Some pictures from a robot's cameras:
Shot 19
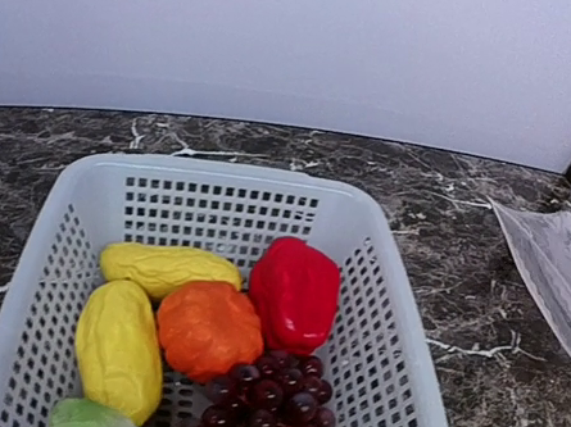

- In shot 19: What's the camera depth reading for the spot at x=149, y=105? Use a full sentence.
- Measured from the camera, the spot at x=149, y=105 is 612 mm away.
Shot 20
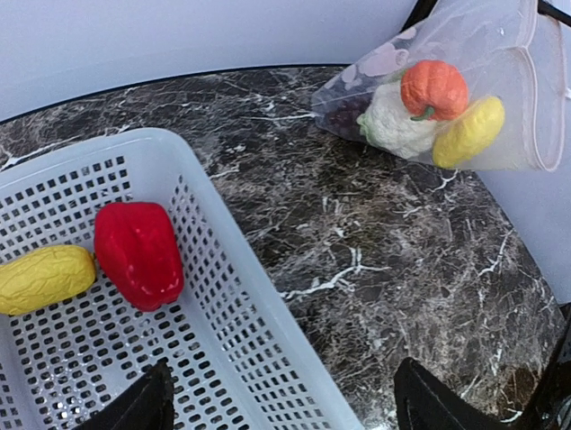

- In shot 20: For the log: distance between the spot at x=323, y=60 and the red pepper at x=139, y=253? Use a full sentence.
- The vector from the spot at x=323, y=60 to the red pepper at x=139, y=253 has a length of 558 mm.
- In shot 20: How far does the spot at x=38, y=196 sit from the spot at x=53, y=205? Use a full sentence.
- distance from the spot at x=53, y=205 to the spot at x=38, y=196 is roughly 17 mm
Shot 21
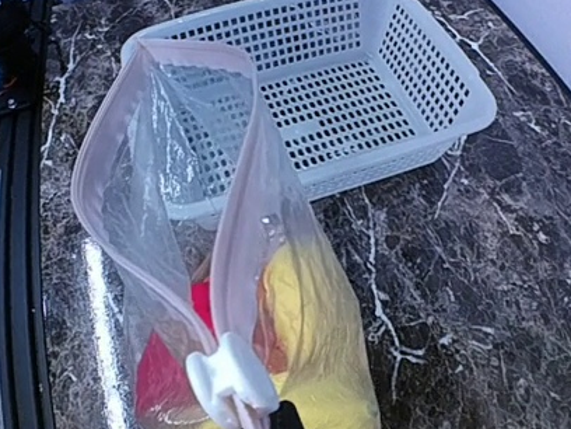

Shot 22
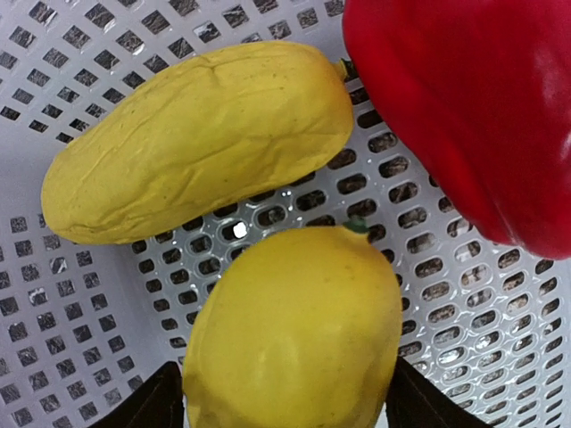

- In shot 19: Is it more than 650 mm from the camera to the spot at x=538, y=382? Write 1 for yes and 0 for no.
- 0
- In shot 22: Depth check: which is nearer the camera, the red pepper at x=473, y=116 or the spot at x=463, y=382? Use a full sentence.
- Of the red pepper at x=473, y=116 and the spot at x=463, y=382, the camera is closer to the red pepper at x=473, y=116.
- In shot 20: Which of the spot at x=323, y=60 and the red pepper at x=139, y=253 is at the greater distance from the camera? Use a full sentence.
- Out of the spot at x=323, y=60 and the red pepper at x=139, y=253, the one further from the camera is the spot at x=323, y=60.
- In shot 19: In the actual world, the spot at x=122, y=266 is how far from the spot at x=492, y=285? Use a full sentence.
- Measured point to point, the spot at x=122, y=266 and the spot at x=492, y=285 are 418 mm apart.
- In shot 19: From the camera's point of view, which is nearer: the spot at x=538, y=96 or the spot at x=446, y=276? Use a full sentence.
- Between the spot at x=538, y=96 and the spot at x=446, y=276, the one that comes first in depth is the spot at x=446, y=276.
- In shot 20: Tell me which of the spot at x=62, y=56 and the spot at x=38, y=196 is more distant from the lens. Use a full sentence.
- Of the spot at x=62, y=56 and the spot at x=38, y=196, the camera is farther from the spot at x=62, y=56.
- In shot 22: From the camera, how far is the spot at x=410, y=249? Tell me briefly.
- The camera depth at the spot at x=410, y=249 is 102 mm.
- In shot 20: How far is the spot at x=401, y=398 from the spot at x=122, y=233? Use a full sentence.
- The vector from the spot at x=401, y=398 to the spot at x=122, y=233 has a length of 213 mm.
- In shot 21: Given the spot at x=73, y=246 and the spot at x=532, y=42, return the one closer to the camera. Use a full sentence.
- Between the spot at x=73, y=246 and the spot at x=532, y=42, the one more in the foreground is the spot at x=73, y=246.
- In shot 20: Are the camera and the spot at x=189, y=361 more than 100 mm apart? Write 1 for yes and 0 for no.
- 1
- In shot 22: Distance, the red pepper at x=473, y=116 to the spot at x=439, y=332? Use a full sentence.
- The straight-line distance between the red pepper at x=473, y=116 and the spot at x=439, y=332 is 85 mm.
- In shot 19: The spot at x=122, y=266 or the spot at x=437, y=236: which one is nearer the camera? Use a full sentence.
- Depth-wise, of the spot at x=122, y=266 and the spot at x=437, y=236, the nearer is the spot at x=122, y=266.
